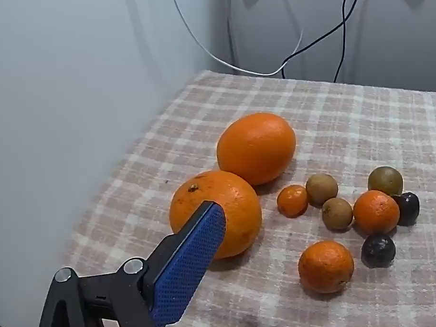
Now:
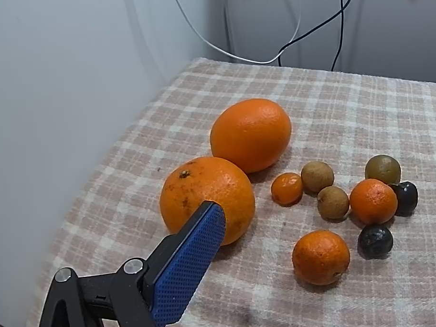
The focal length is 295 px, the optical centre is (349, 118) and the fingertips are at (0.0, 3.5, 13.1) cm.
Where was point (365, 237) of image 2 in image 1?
[368, 246]
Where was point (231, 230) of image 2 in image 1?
[239, 240]
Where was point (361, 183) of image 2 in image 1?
[364, 194]
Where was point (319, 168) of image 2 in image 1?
[324, 180]
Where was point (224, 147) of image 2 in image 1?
[231, 161]
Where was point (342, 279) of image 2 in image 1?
[347, 287]
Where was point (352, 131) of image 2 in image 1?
[356, 142]
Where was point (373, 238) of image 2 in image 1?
[376, 248]
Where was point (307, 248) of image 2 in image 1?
[313, 258]
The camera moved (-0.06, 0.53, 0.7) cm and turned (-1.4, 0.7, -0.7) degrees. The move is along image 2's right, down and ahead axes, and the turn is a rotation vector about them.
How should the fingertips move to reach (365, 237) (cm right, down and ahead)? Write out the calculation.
Same point in image 1: (368, 246)
Lens distortion: too large to triangulate
Depth ≈ 19.9 cm
Right of the camera ≈ 1.1 cm
Down from the camera ≈ 8.5 cm
From the fingertips = (right, down, depth) - fingertips = (1.1, 8.5, 19.9) - (0.0, 3.5, 13.1) = (1.1, 5.0, 6.8) cm
Between the fingers? no
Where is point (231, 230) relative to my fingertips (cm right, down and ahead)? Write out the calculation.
Same point in image 1: (239, 240)
Lens distortion: too large to triangulate
Depth ≈ 17.8 cm
Right of the camera ≈ -7.9 cm
Down from the camera ≈ 7.5 cm
From the fingertips = (right, down, depth) - fingertips = (-7.9, 7.5, 17.8) - (0.0, 3.5, 13.1) = (-7.9, 4.0, 4.7) cm
Between the fingers? no
